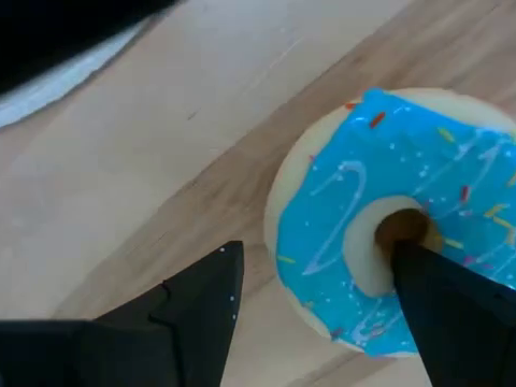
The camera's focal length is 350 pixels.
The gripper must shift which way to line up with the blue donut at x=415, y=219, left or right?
right
